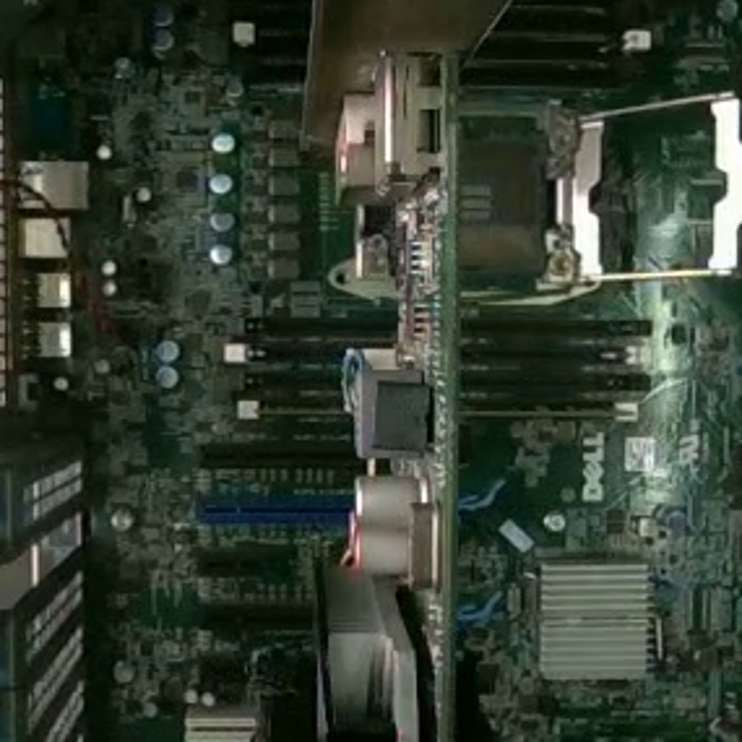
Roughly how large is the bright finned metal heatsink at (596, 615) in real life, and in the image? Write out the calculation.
Actual span: about 4.5 cm
Edges: (596, 561), (596, 678)
Apparent span = 678 - 561 = 117 px
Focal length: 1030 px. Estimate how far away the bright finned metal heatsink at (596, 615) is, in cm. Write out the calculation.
Depth = focal length * actual span / apparent span = 1030 * 4.5 / 117 = 39.6 cm
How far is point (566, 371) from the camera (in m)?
0.388
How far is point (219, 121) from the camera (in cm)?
38.5
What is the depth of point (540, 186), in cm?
38.5
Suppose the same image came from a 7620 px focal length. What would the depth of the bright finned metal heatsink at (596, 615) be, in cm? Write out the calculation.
Depth = focal length * actual span / apparent span = 7620 * 4.5 / 117 = 293.1 cm
